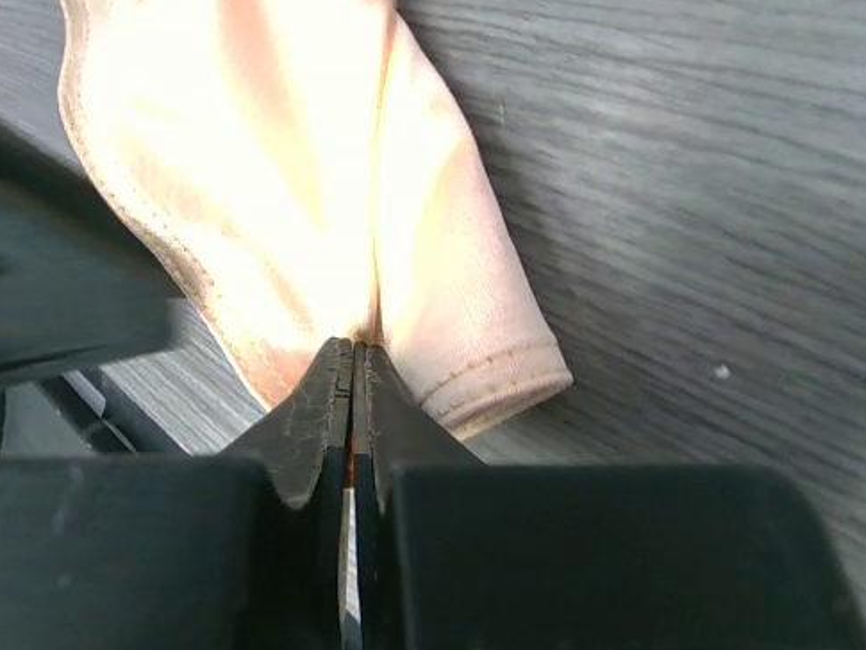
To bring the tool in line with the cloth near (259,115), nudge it left.
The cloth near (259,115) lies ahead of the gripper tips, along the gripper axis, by 1.5 inches.
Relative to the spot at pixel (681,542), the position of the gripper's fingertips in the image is higher.
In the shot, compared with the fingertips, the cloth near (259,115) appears higher.
